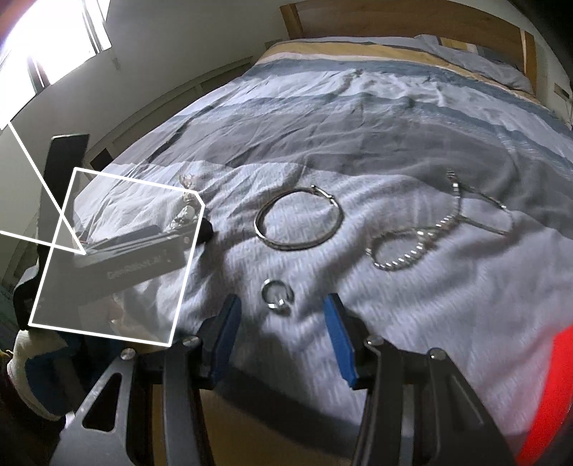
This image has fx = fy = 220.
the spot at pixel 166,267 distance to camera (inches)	4.8
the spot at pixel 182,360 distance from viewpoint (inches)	2.6
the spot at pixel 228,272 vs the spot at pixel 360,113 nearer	spot at pixel 228,272
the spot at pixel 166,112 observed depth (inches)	42.8
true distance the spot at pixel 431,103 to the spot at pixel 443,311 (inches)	15.0
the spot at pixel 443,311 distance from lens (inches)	3.9
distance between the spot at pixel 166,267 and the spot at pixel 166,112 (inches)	57.1
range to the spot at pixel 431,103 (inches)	10.6
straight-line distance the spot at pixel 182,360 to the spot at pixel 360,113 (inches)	13.4
